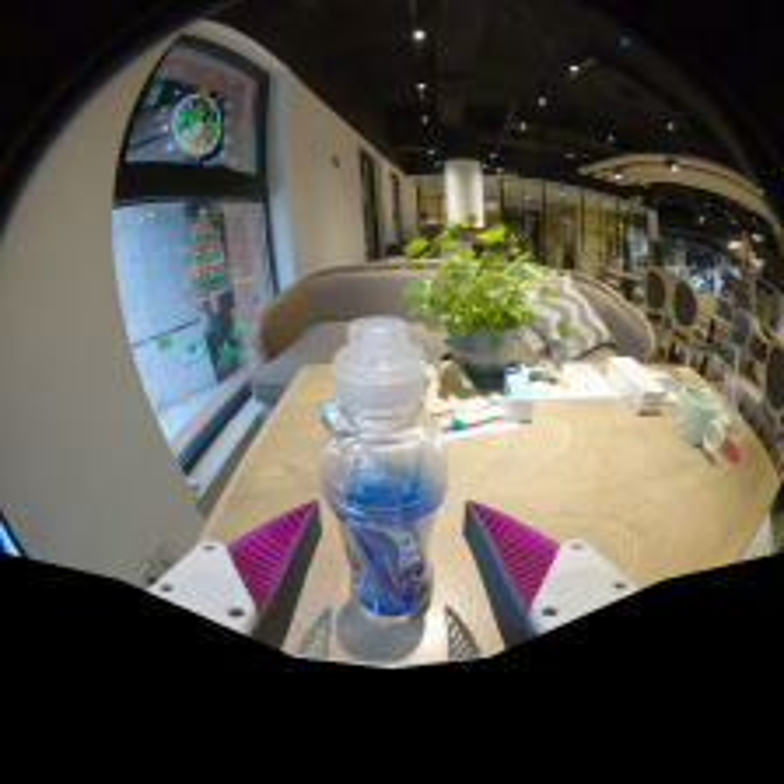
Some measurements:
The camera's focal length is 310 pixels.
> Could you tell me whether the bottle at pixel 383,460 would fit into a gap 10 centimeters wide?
Yes
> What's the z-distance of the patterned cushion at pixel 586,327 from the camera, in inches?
Around 47.4 inches
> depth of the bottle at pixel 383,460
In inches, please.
Around 5.4 inches
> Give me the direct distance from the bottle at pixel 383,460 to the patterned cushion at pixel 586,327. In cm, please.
Around 143.6 centimeters
